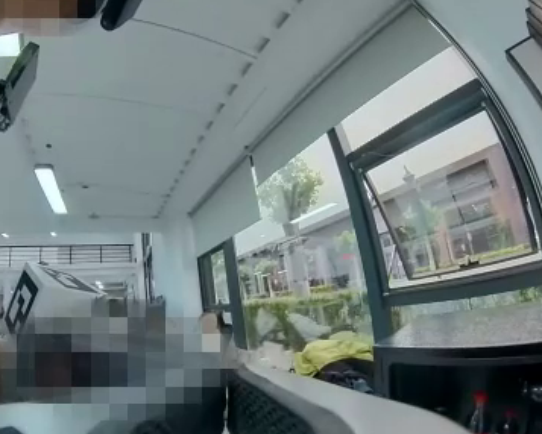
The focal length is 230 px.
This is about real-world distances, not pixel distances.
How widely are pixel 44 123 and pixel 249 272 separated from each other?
8.211 ft

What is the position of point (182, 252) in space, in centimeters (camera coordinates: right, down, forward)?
(-127.6, 50.8, 314.0)

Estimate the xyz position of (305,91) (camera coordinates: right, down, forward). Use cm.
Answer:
(27.8, -92.8, 165.6)

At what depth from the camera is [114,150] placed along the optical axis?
82.73 inches

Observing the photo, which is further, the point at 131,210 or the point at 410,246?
the point at 131,210

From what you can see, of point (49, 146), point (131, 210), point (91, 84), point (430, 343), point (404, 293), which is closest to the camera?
point (430, 343)

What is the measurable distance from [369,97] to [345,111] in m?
0.17

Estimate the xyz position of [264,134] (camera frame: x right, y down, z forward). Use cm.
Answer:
(-4.1, -74.3, 204.9)

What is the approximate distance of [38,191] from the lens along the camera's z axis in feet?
6.75

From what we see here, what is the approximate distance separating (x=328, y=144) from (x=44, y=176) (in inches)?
99.53

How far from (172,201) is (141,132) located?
1480 millimetres

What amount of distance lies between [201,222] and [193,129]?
129.9cm

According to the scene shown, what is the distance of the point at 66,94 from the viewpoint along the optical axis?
51.04 inches

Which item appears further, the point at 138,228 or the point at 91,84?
the point at 138,228

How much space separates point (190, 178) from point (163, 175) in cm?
43.3

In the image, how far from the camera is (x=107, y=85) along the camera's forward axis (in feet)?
4.63

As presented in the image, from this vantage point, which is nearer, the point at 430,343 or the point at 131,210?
the point at 430,343

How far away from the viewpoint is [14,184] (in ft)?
5.70

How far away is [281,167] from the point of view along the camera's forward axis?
1.85m

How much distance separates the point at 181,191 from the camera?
9.880ft

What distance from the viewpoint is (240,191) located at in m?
2.30

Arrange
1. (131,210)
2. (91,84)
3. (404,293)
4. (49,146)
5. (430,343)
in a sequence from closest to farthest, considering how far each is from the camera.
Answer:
(430,343) < (404,293) < (91,84) < (49,146) < (131,210)

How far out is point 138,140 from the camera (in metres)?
2.10
